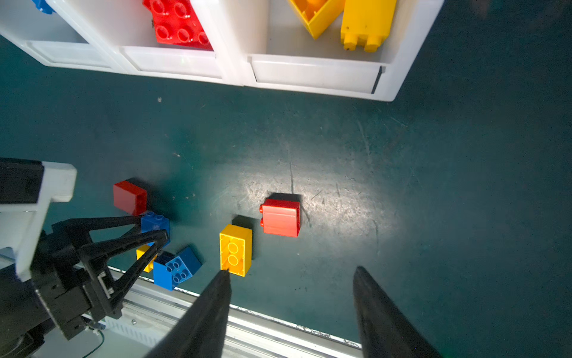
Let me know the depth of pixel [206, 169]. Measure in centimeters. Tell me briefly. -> I'd say 23.7 centimetres.
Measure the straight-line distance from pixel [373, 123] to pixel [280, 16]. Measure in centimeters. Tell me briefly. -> About 11.9 centimetres apart.
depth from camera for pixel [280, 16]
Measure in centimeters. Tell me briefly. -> I'd estimate 17.4 centimetres.
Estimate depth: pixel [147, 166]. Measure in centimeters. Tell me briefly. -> Close to 26.1 centimetres.
